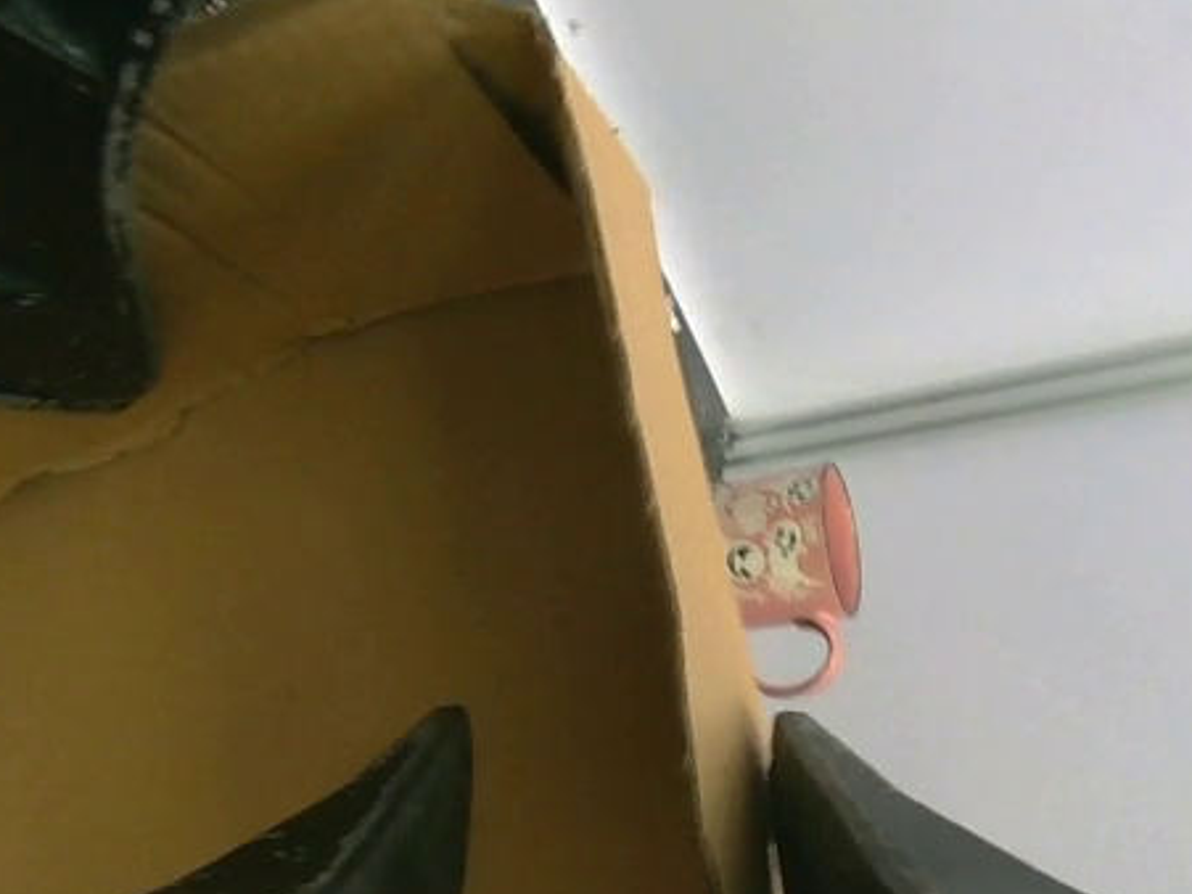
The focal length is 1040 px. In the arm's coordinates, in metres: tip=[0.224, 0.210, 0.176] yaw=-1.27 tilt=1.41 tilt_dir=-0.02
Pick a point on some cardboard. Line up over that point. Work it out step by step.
Cardboard: pixel (85, 649)
Where the gripper would land: (271, 775)
Gap right in the picture ≈ -0.016 m
Gap up in the picture ≈ 0.023 m
Picture right, in the arm's axes = (cos(yaw), sin(yaw)) = (cos(-1.27), sin(-1.27)) = (0.296, -0.955)
Picture up, in the arm's axes = (-sin(yaw), cos(yaw)) = (0.955, 0.296)
Move = gap right × picture right + gap up × picture up = -0.016 × (0.296, -0.955) + 0.023 × (0.955, 0.296) = (0.017, 0.022) m
Target = tip + move = (0.224, 0.210) + (0.017, 0.022) = (0.241, 0.232) m
Length of the move = √(0.017² + 0.022²) = 0.028 m
Lined up already (within 0.02 m)? 0.028 ≥ 0.02, so no
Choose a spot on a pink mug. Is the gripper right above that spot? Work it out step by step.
Pink mug: pixel (791, 538)
Where the gripper would land: (271, 775)
Gap right in the picture ≈ 0.358 m
Gap up in the picture ≈ 0.183 m
Picture right, in the arm's axes = (cos(yaw), sin(yaw)) = (cos(-1.27), sin(-1.27)) = (0.296, -0.955)
Picture up, in the arm's axes = (-sin(yaw), cos(yaw)) = (0.955, 0.296)
Move = gap right × picture right + gap up × picture up = 0.358 × (0.296, -0.955) + 0.183 × (0.955, 0.296) = (0.281, -0.288) m
Target = tip + move = (0.224, 0.210) + (0.281, -0.288) = (0.505, -0.078) m
Length of the move = √(0.281² + (-0.288)²) = 0.402 m
Lined up (within 0.02 m)? 0.402 ≥ 0.02, so no
